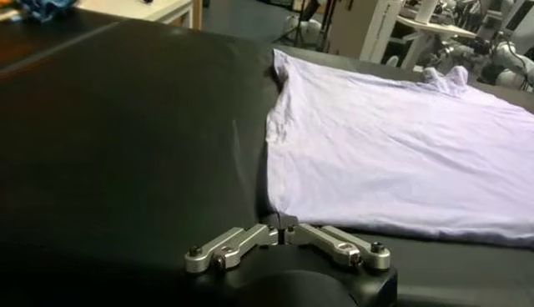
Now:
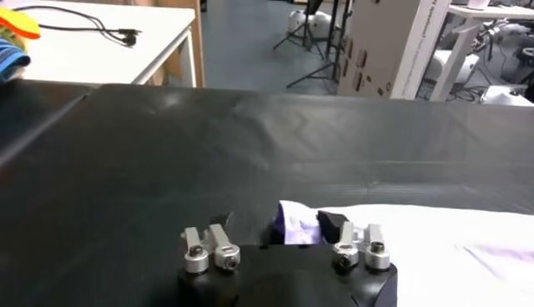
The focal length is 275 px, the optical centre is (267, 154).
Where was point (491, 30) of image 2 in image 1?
[446, 49]
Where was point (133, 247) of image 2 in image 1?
[152, 73]
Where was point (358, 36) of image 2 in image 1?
[334, 37]
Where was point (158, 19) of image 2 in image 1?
out of view
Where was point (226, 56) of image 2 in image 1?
hidden
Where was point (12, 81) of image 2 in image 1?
[71, 8]
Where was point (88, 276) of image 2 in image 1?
[132, 77]
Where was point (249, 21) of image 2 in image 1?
[248, 20]
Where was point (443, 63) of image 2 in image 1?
hidden
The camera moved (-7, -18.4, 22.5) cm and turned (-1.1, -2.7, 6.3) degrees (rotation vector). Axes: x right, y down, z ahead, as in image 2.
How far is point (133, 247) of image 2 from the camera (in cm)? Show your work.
Same point in image 1: (152, 73)
Lens distortion: small
Corrected for the turn = (152, 73) rotated by (1.1, 2.7, -6.3) degrees = (158, 81)
Parallax in y = 81 - 247 = -166 px
Pixels from centre = 81 - 154 = -73 px
Depth = (focal length * move down - pixels from centre * move ahead) / parallax = (275 * (-18.4) - (-73) * 22.5) / (-166) = (-5060 - (-1642.5)) / (-166) = -3417.5 / (-166) = 20.6 cm
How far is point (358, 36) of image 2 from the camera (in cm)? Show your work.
Same point in image 1: (334, 37)
Lens distortion: small
Corrected for the turn = (334, 37) rotated by (1.1, 2.7, -6.3) degrees = (335, 22)
Parallax in x = 335 - 358 = -23 px
Pixels from centre = 335 - 267 = 68 px
Depth = (focal length * move right - pixels from centre * move ahead) / parallax = (275 * (-7) - 68 * 22.5) / (-23) = (-1925 - 1530) / (-23) = -3455 / (-23) = 150.2 cm
